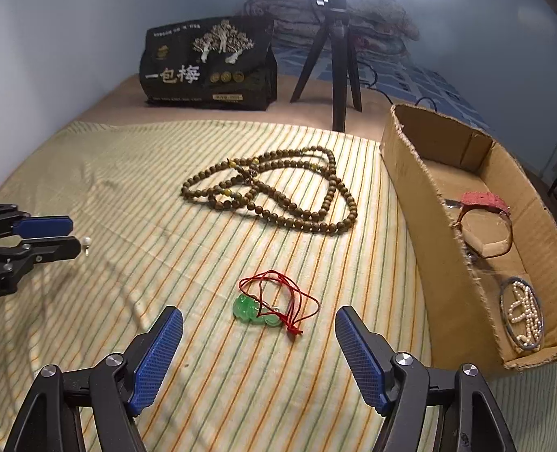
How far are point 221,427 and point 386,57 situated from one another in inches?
47.01

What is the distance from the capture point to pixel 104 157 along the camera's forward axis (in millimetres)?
258

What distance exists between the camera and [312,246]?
17.6 cm

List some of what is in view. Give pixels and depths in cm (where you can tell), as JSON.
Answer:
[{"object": "open cardboard box", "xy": [426, 217], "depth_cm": 14.7}, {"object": "red band", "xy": [483, 201]}, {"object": "green pendant", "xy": [248, 308], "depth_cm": 14.4}, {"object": "long brown bead necklace", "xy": [272, 193]}]

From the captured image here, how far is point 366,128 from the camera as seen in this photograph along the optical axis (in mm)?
319

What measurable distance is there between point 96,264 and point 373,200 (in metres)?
0.241

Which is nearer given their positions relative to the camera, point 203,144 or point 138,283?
point 138,283

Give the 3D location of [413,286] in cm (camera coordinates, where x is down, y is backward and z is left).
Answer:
(4.1, -15.6, -9.7)

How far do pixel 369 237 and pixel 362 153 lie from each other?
12.4cm

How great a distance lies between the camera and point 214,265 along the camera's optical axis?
0.538 ft

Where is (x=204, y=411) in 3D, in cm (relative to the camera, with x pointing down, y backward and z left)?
(9.9, -10.2, 3.8)

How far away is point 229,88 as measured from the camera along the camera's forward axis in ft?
1.045

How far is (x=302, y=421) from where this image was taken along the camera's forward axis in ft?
0.332

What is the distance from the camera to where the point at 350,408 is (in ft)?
0.347

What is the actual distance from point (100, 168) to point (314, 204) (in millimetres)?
255

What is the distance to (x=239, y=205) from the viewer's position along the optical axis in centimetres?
19.8

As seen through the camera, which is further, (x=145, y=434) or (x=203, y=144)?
(x=203, y=144)

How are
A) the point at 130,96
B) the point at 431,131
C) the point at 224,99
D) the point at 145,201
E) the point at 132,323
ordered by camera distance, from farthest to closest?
the point at 130,96 → the point at 224,99 → the point at 431,131 → the point at 145,201 → the point at 132,323
